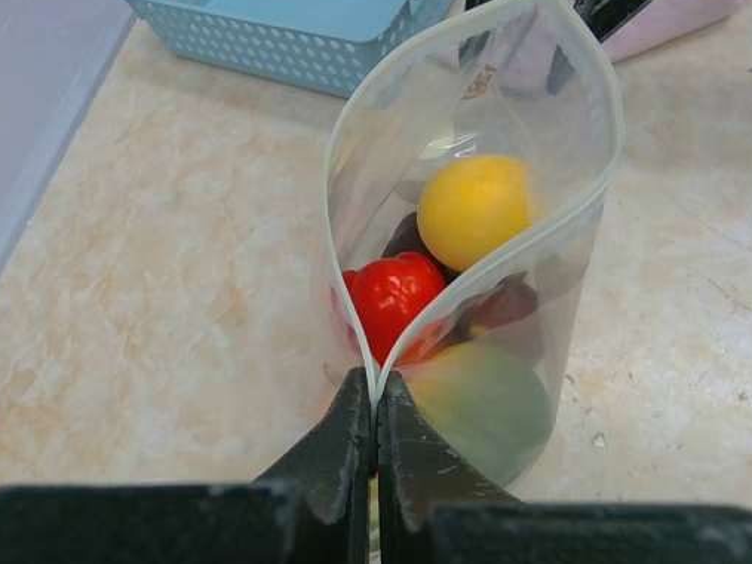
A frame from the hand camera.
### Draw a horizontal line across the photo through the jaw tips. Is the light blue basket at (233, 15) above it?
Yes.

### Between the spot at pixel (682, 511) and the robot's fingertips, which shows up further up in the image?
In the image, the robot's fingertips appear further up.

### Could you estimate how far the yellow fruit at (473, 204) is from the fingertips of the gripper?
Looks like 13.4 cm.

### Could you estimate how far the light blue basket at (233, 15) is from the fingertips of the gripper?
Looks like 44.3 cm.

